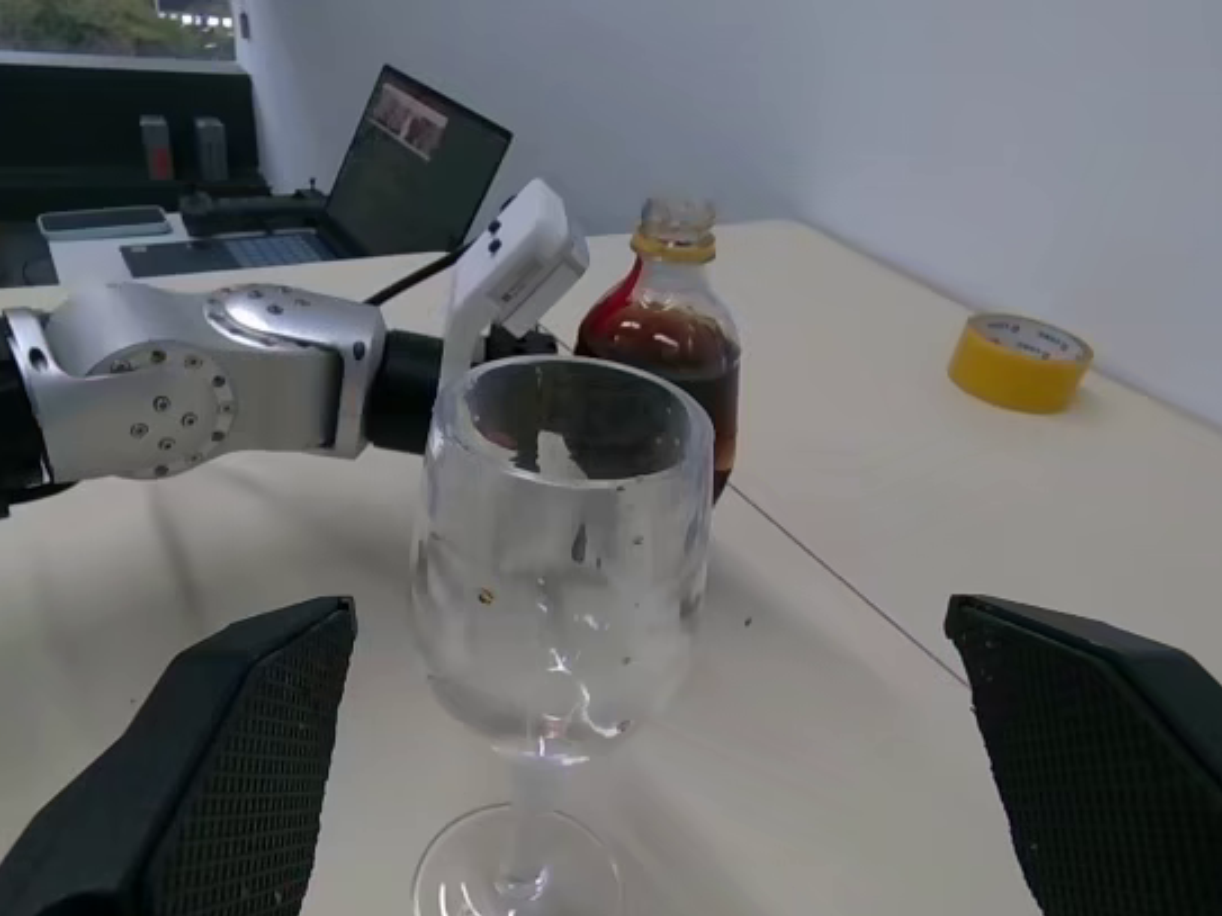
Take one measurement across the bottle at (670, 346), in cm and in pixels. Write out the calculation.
Real span ≈ 6.3 cm
Edge pixels: (577, 343), (741, 350)
Span in the image = sqrt((741 - 577)^2 + (350 - 343)^2) = 164 px
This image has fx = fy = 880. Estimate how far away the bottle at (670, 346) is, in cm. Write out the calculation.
Depth = focal length * real span / span in the image = 880 * 6.3 / 164 = 33.8 cm
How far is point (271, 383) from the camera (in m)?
0.316
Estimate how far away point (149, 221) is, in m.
1.037
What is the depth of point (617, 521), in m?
0.172
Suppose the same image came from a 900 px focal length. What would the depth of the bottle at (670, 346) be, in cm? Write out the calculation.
Depth = focal length * real span / span in the image = 900 * 6.3 / 164 = 34.6 cm
